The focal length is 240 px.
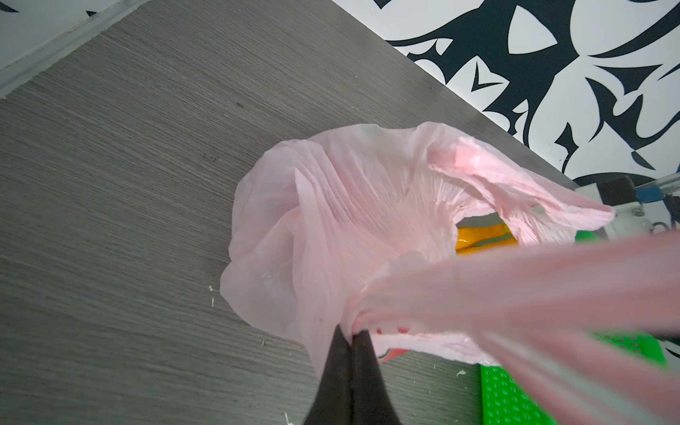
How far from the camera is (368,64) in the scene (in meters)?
0.449

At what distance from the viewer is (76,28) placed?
0.932 feet

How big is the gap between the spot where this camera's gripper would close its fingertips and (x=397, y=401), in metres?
0.213

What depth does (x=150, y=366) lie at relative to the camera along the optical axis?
0.178 m

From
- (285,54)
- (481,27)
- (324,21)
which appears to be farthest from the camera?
(481,27)

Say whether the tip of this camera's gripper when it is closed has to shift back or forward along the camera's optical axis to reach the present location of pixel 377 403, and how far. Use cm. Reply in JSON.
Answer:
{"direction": "back", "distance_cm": 3.5}

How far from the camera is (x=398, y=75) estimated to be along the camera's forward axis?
481mm

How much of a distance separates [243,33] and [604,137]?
85.4cm

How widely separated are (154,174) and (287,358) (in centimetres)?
20.5

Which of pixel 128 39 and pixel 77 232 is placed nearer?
pixel 77 232

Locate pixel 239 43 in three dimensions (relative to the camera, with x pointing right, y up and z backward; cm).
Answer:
(-15.4, 20.9, -33.2)

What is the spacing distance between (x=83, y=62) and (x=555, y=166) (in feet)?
3.251

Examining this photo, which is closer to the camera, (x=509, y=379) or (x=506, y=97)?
(x=509, y=379)

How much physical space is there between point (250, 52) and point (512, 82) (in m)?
0.570

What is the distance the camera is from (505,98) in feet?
1.920

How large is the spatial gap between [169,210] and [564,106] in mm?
802

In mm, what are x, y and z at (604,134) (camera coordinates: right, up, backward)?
(650, 162, -601)

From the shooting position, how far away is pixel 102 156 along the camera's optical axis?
0.704 feet

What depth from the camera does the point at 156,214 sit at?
0.708ft

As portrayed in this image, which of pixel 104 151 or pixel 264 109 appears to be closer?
pixel 104 151

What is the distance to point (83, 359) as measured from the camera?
0.543 ft

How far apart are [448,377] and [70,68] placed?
19.75 inches

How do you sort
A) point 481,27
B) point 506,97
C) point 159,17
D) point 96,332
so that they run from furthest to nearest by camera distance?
point 506,97 > point 481,27 > point 159,17 > point 96,332

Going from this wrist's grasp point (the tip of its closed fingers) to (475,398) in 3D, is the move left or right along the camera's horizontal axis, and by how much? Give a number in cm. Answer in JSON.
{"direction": "right", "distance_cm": 15.3}

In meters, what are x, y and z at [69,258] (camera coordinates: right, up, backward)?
(-0.214, -0.040, -0.181)

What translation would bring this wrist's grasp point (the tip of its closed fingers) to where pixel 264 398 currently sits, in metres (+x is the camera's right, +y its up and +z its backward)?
(-0.070, -0.103, -0.106)

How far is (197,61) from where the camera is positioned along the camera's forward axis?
0.962ft
